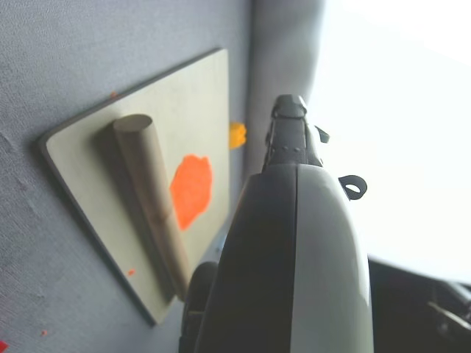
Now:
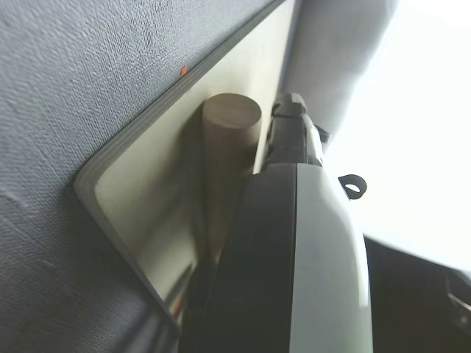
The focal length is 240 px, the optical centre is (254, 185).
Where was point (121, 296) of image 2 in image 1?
[75, 234]
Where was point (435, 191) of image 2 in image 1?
[396, 199]
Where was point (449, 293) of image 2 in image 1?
[432, 302]
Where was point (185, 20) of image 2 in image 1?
[108, 70]
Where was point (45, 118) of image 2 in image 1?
[27, 110]
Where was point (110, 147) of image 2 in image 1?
[60, 129]
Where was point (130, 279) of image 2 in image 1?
[81, 224]
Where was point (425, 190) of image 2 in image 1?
[387, 198]
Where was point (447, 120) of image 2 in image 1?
[386, 132]
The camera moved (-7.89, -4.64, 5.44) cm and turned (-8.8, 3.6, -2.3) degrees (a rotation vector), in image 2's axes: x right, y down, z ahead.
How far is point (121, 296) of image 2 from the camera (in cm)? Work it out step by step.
Match in image 1: (75, 234)
Lens distortion: too large to triangulate
Depth ≈ 10.7 cm
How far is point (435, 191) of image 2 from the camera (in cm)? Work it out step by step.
Match in image 1: (396, 199)
Lens distortion: too large to triangulate
Depth ≈ 42.3 cm
